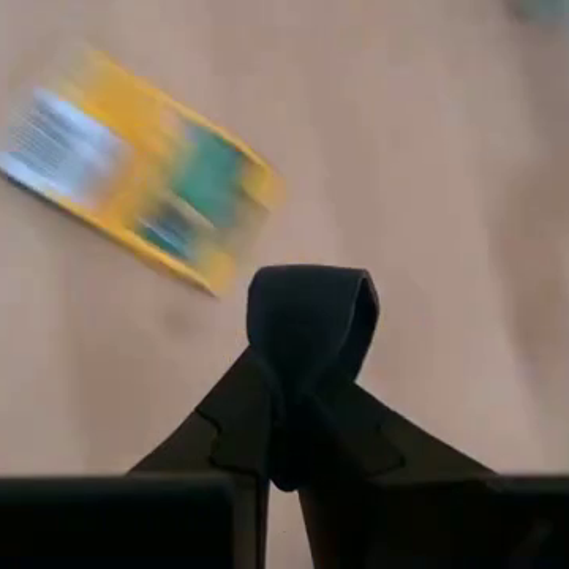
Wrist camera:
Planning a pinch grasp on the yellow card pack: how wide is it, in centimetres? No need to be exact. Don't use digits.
seven centimetres
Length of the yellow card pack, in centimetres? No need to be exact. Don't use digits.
twelve centimetres
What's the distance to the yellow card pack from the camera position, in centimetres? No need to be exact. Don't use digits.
twenty-three centimetres
